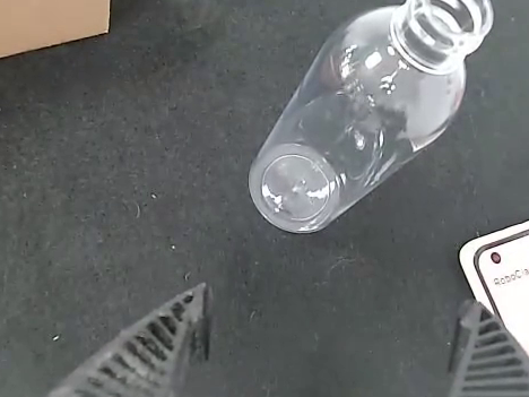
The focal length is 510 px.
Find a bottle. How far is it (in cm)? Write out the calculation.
Pixel: (379, 94)
Edges: (324, 43), (414, 154)
Span in the image = √((414 - 324)² + (154 - 43)²) = 143 px
Real span ≈ 3.8 cm
Distance from the camera = focal length · real span / span in the image = 510 · 3.8 / 143 = 13.6 cm
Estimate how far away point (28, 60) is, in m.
0.197
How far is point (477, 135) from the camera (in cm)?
23.8
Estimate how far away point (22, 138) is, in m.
0.188
